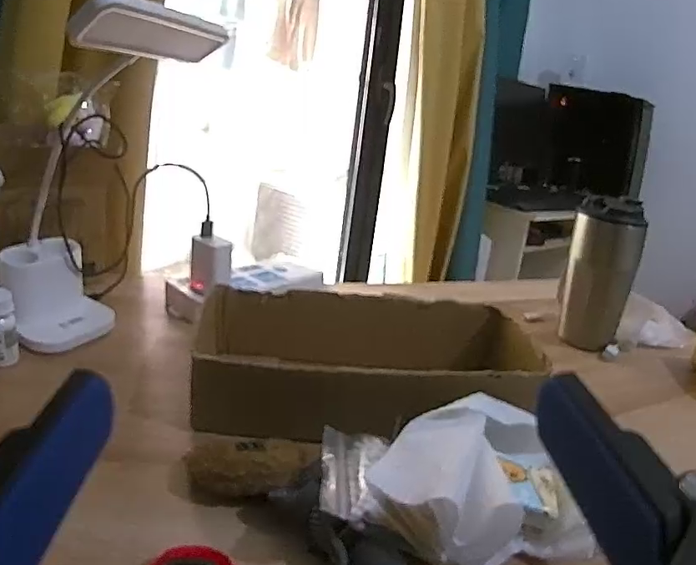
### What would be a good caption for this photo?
A gripper reaches over a cluttered wooden table by a bright glass door.

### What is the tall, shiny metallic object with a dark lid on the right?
It looks like a stainless steel travel tumbler.

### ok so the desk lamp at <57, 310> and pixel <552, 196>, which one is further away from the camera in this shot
pixel <552, 196>

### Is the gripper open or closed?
The gripper is open, with its two jaws wide apart.

